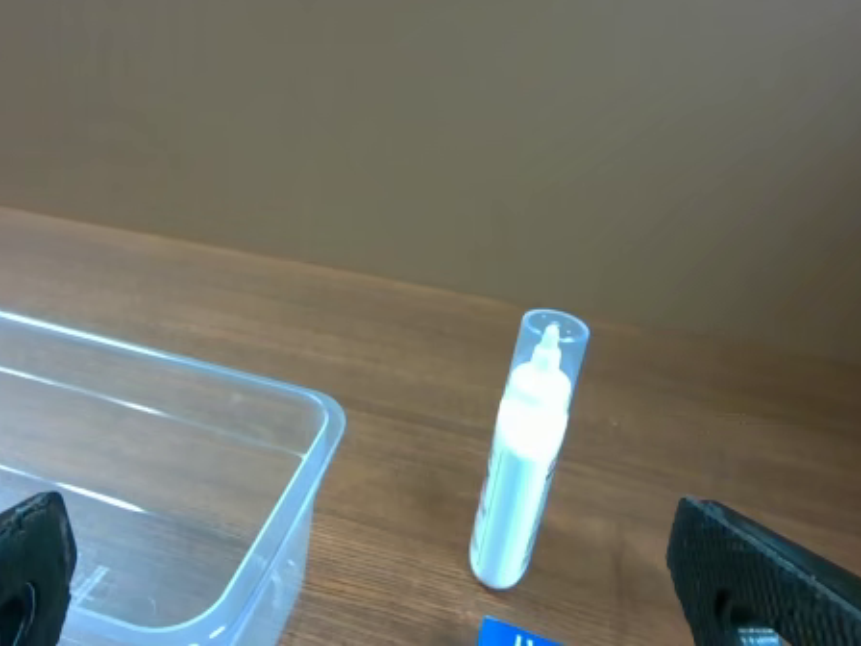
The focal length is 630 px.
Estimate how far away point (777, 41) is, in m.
0.469
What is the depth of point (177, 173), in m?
0.642
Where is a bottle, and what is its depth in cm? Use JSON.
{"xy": [550, 350], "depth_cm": 27.0}
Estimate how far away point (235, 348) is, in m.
0.485
